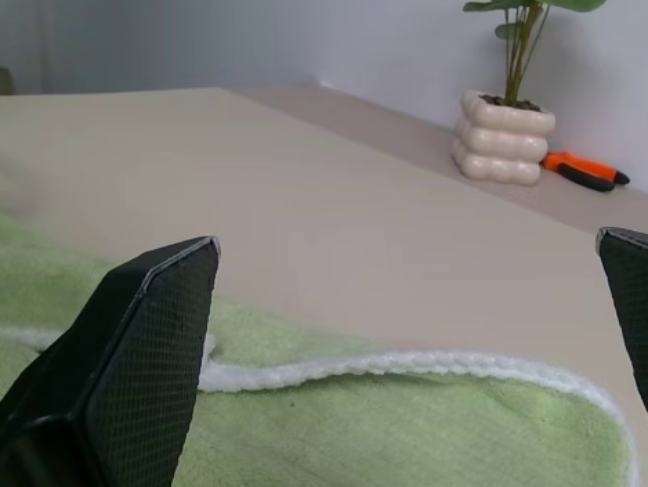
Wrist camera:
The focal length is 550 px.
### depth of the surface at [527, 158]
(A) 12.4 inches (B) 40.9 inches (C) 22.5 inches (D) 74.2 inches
(C)

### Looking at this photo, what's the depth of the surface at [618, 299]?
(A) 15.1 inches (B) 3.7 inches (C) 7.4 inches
(B)

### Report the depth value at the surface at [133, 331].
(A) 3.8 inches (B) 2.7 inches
(B)

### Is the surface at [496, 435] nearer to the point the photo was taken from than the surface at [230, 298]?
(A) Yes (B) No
(A)

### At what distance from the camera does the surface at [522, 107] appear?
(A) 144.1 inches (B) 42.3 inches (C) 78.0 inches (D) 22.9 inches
(D)

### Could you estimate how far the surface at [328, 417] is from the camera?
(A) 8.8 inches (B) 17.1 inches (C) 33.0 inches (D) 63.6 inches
(A)

